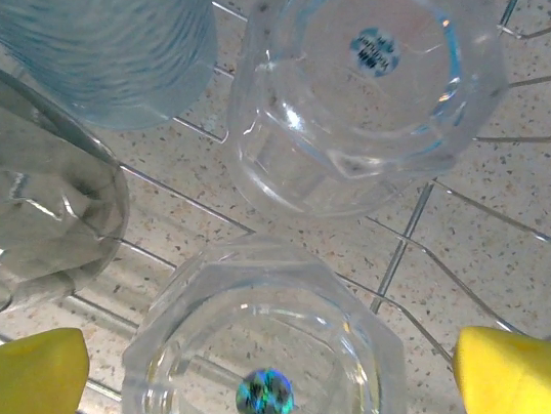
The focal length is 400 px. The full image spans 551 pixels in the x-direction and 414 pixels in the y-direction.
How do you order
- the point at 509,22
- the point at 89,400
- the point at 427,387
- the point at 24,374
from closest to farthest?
the point at 24,374
the point at 89,400
the point at 427,387
the point at 509,22

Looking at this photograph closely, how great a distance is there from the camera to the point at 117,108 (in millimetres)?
154

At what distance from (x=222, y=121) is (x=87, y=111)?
0.070 metres

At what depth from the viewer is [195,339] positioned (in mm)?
87

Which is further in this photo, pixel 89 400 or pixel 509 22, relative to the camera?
pixel 509 22

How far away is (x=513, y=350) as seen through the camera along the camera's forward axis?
0.255 ft

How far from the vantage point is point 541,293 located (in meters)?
0.226

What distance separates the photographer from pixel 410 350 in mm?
213

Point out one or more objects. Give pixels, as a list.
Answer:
- clear cup (244,299)

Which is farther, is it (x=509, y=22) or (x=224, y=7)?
(x=509, y=22)

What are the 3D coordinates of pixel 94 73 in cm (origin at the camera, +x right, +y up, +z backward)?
(-5.8, 4.3, -12.6)

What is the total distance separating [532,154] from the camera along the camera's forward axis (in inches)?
9.11

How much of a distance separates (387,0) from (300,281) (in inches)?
2.94

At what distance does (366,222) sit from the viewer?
0.705ft

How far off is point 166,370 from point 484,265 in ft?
0.636

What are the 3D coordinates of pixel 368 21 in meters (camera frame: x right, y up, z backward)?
(0.024, 0.048, -0.102)

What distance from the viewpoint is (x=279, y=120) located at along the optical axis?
0.331 ft

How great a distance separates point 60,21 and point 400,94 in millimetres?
87
